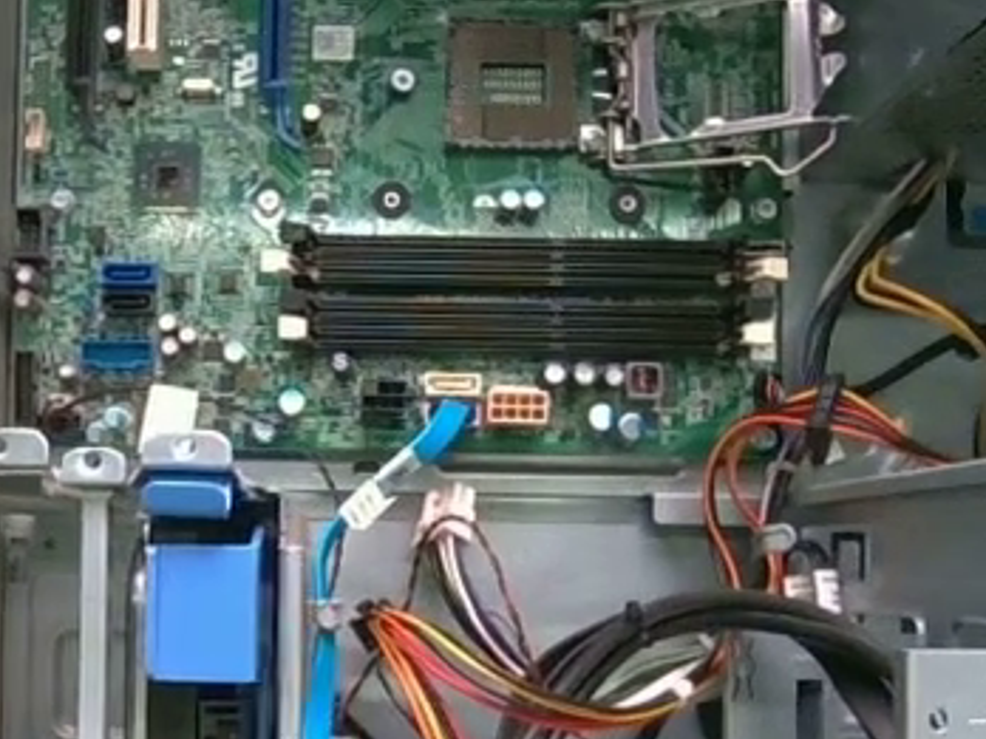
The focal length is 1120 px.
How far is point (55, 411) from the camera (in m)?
0.352
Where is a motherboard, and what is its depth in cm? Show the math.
Pixel: (406, 125)
Endpoints: (21, 154), (808, 154)
Apparent size = 808 − 21 = 787 px
Real size ≈ 24.9 cm
Distance from the camera = focal length × real size / apparent size = 1120 × 24.9 / 787 = 35.4 cm
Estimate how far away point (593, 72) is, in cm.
36.1
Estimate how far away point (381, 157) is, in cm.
36.2
